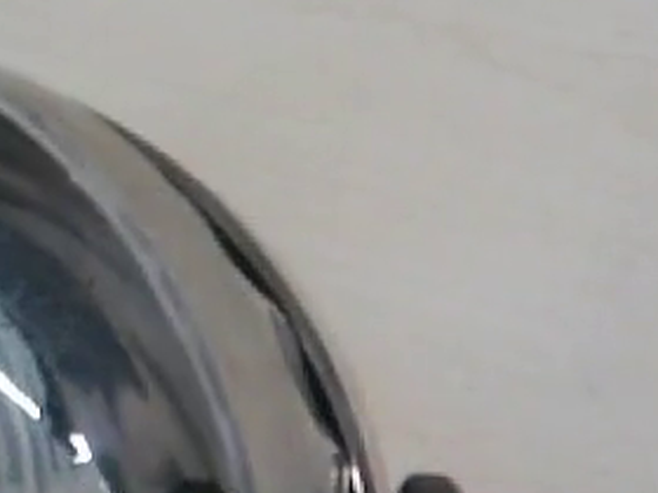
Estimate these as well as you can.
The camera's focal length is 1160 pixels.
| the spot at pixel (558, 266) distance to camera | 195 mm |
| camera range to the spot at pixel (123, 125) | 213 mm |
| measured depth of the spot at pixel (351, 397) | 198 mm |
| the spot at pixel (586, 475) z-depth | 189 mm |
| the spot at pixel (487, 285) distance from viewpoint | 197 mm |
| camera range to the spot at pixel (534, 409) | 192 mm |
